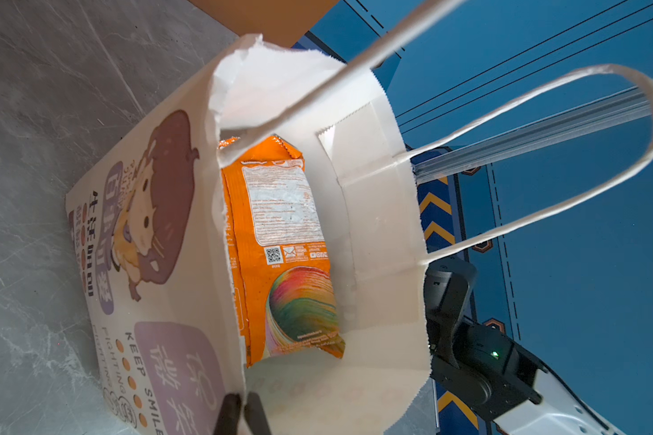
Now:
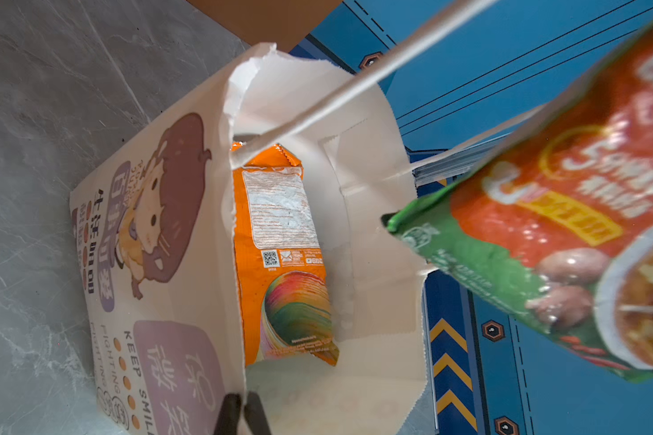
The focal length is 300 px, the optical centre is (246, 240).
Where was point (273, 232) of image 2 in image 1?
[276, 228]
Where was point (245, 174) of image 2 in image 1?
[245, 169]
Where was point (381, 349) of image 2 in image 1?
[380, 348]
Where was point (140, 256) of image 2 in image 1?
[135, 258]
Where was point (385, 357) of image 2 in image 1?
[384, 355]
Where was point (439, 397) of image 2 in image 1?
[439, 396]
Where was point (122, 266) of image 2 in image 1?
[119, 269]
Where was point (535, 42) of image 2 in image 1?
[536, 38]
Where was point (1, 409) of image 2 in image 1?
[0, 409]
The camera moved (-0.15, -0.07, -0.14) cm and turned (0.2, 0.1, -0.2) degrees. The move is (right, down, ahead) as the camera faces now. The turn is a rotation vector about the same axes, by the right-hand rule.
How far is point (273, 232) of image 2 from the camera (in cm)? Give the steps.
In image 1: (276, 228)
Lens distortion: small
Corrected for the turn = (276, 228) rotated by (-0.2, -0.1, 0.2) degrees = (276, 229)
Disparity in x = 276 − 273 = 3 px, too small to triangulate
Estimated depth ≈ 22.3 cm
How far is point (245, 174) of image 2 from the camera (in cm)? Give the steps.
In image 1: (245, 169)
Lens distortion: small
Corrected for the turn = (245, 169) rotated by (-0.2, -0.1, 0.2) degrees = (245, 170)
Disparity in y = 170 − 174 = -4 px, too small to triangulate
Estimated depth ≈ 23.2 cm
